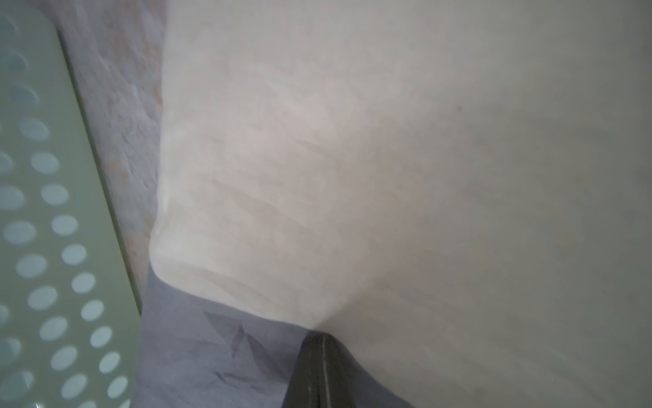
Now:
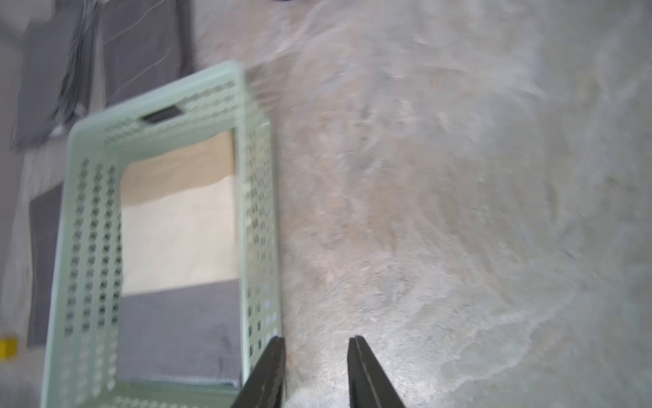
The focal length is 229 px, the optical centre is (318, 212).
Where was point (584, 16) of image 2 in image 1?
out of view
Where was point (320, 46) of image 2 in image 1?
out of view
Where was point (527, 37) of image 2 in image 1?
out of view
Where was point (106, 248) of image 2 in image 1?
out of view
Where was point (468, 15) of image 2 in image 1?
out of view
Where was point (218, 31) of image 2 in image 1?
out of view
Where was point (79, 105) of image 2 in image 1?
out of view
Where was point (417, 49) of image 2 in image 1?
out of view
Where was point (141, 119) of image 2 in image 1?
out of view
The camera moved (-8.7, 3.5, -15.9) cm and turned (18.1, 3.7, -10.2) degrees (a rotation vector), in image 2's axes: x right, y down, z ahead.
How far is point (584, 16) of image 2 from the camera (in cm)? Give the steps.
In image 1: out of view, so can't triangulate
Depth by eye ≈ 21.9 cm
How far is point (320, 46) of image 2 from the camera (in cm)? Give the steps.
In image 1: out of view, so can't triangulate
Depth by eye ≈ 30.4 cm
